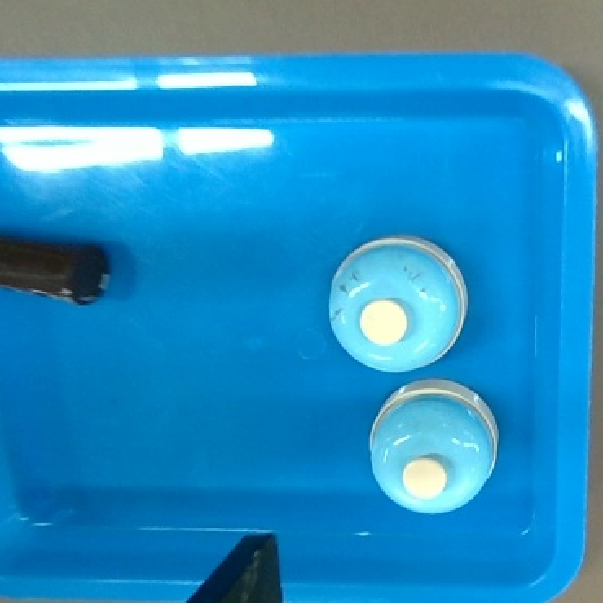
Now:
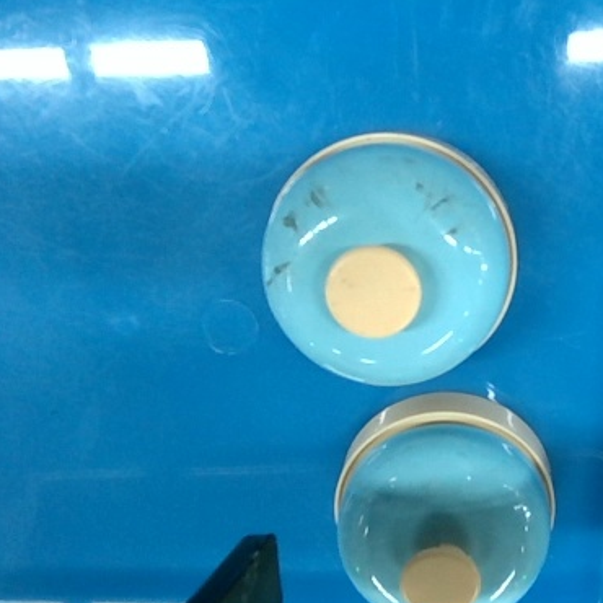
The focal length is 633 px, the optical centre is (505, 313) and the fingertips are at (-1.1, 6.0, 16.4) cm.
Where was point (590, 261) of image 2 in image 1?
[510, 301]
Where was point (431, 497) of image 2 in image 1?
[421, 433]
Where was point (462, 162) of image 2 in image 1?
[431, 251]
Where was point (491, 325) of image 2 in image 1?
[452, 336]
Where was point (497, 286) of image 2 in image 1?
[452, 316]
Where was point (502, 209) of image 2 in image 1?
[455, 274]
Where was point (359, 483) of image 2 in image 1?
[383, 428]
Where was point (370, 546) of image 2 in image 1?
[388, 460]
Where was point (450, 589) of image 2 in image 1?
[431, 480]
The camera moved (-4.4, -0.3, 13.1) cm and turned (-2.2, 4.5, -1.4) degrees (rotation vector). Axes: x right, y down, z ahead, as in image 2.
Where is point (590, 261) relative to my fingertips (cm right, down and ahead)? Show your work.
Match in image 1: (510, 301)
Lens distortion: small
With the camera's turn undone = (510, 301) rotated by (2.2, -4.5, 1.4) degrees = (461, 276)
Disparity in x = 461 - 590 = -129 px
Pixels from centre = 461 - 505 = -44 px
Depth = (focal length * move right - pixels from centre * move ahead) / disparity = (633 * (-4.4) - (-44) * 13.1) / (-129) = (-2785.2 - (-576.4)) / (-129) = -2208.8 / (-129) = 17.1 cm
Right of the camera = (x - centre x) * depth / focal length = (590 - 505) * 17.1 / 633 = 2.3 cm
Down from the camera = (y - centre y) * depth / focal length = (261 - 313) * 17.1 / 633 = -1.4 cm
Offset = (right, down, depth) - fingertips = (2.3, -1.4, 17.1) - (-1.1, 6.0, 16.4) = (3.4, -7.4, 0.7) cm
Would the fingertips close on that exact spot? no
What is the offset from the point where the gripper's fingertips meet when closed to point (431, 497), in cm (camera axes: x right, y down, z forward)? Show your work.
Match in image 1: (421, 433)
Lens distortion: small
With the camera's turn undone = (421, 433) rotated by (2.2, -4.5, 1.4) degrees = (368, 407)
Disparity in y = 407 - 497 = -90 px
Pixels from centre = 407 - 313 = 94 px
Depth = (focal length * move down - pixels from centre * move ahead) / disparity = (633 * (-0.3) - 94 * 13.1) / (-90) = (-189.9 - 1231.4) / (-90) = -1421.3 / (-90) = 15.8 cm
Right of the camera = (x - centre x) * depth / focal length = (431 - 505) * 15.8 / 633 = -1.8 cm
Down from the camera = (y - centre y) * depth / focal length = (497 - 313) * 15.8 / 633 = 4.6 cm
Offset = (right, down, depth) - fingertips = (-1.8, 4.6, 15.8) - (-1.1, 6.0, 16.4) = (-0.7, -1.4, -0.6) cm
Would the fingertips close on that exact spot? maybe
